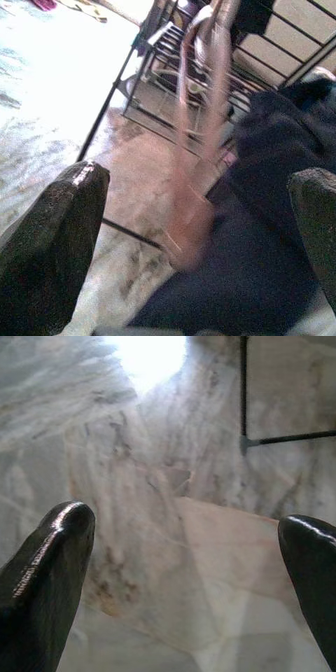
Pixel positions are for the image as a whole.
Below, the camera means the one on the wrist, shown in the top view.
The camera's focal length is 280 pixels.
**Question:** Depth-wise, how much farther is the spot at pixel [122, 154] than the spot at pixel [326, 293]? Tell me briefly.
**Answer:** By about 112.7 centimeters.

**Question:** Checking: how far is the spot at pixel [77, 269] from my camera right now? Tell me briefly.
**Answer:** About 7.7 centimeters from the camera.

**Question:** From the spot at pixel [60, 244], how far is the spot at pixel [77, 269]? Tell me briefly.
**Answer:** Roughly 1.5 centimeters in a straight line.

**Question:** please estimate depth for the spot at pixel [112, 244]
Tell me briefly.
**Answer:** Its depth is about 89.3 centimeters.

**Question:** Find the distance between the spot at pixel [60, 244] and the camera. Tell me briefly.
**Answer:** Roughly 6.5 centimeters from the viewpoint.

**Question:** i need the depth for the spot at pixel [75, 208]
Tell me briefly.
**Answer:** 7.2 centimeters.

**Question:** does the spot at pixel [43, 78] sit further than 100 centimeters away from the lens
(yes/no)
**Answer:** yes

